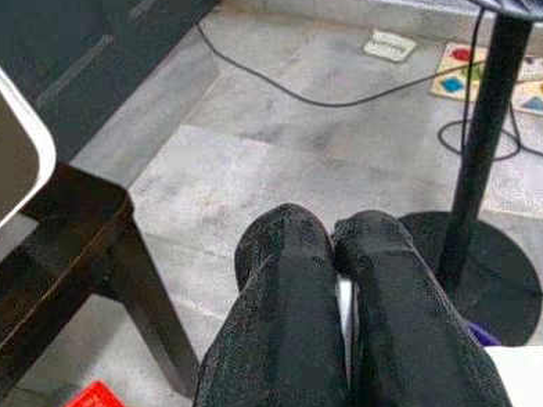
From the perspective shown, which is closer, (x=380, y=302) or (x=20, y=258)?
(x=380, y=302)

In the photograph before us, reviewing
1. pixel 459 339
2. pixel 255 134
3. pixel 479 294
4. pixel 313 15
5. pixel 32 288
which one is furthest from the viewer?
pixel 313 15

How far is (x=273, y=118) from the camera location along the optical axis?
1208mm

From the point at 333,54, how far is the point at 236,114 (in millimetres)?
296

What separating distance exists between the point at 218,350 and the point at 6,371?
46.9 centimetres

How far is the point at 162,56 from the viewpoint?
1.36 metres

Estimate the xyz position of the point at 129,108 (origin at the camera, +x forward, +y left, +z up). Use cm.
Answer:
(126.4, 31.9, 21.3)

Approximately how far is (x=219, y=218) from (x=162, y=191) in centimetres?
13.6

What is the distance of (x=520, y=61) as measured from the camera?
0.59m

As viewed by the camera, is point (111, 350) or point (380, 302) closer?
point (380, 302)

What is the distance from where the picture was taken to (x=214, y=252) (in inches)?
39.15

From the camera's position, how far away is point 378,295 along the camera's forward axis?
0.231 feet

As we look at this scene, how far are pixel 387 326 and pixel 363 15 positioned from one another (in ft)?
4.62

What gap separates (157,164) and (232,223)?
0.23 metres

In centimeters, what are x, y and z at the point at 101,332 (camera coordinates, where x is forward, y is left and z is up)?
(91.0, 27.5, -21.1)

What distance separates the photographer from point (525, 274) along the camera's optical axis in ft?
2.90

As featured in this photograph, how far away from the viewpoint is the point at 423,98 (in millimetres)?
1206

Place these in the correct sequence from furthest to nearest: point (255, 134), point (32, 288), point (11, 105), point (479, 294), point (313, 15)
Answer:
point (313, 15) > point (255, 134) > point (479, 294) > point (32, 288) > point (11, 105)

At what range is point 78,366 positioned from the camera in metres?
0.87

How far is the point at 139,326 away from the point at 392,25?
100.0 cm

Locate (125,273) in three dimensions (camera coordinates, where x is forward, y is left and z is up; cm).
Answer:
(58.6, 15.3, -7.4)

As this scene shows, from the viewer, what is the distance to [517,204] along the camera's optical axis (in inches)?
39.07
